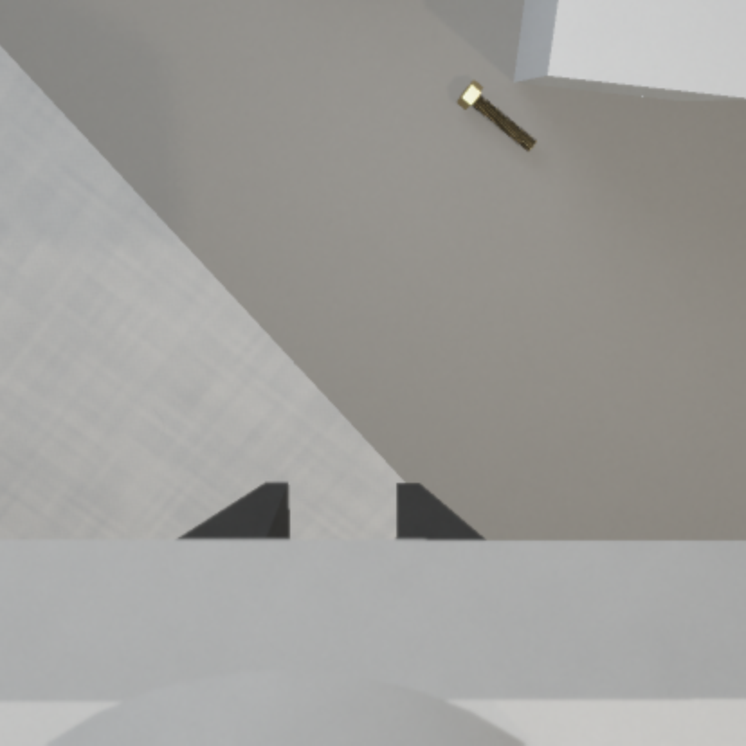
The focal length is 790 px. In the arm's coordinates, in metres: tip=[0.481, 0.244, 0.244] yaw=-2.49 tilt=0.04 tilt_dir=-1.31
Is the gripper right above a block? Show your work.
Block: pixel (647, 17)
Where the gripper would land: (359, 327)
Offset right in the picture ≈ 0.088 m
Offset up in the picture ≈ 0.114 m
Picture right, in the arm's axes = (cos(yaw), sin(yaw)) = (cos(-2.49), sin(-2.49)) = (-0.795, -0.606)
Picture up, in the arm's axes = (-sin(yaw), cos(yaw)) = (0.606, -0.795)
Move = offset right × picture right + offset up × picture up = 0.088 × (-0.795, -0.606) + 0.114 × (0.606, -0.795) = (-0.001, -0.144) m
Goal = tip + move = (0.481, 0.244) + (-0.001, -0.144) = (0.480, 0.100) m
Distance to move = √((-0.001)² + (-0.144)²) = 0.144 m
Lined up (within 0.02 m)? 0.144 ≥ 0.02, so no
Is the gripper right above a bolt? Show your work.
Bolt: pixel (494, 116)
Where the gripper would land: (359, 327)
Offset right in the picture ≈ 0.051 m
Offset up in the picture ≈ 0.085 m
Picture right, in the arm's axes = (cos(yaw), sin(yaw)) = (cos(-2.49), sin(-2.49)) = (-0.795, -0.606)
Picture up, in the arm's axes = (-sin(yaw), cos(yaw)) = (0.606, -0.795)
Move = offset right × picture right + offset up × picture up = 0.051 × (-0.795, -0.606) + 0.085 × (0.606, -0.795) = (0.011, -0.098) m
Goal = tip + move = (0.481, 0.244) + (0.011, -0.098) = (0.492, 0.146) m
Distance to move = √(0.011² + (-0.098)²) = 0.099 m
Lined up (within 0.02 m)? 0.099 ≥ 0.02, so no
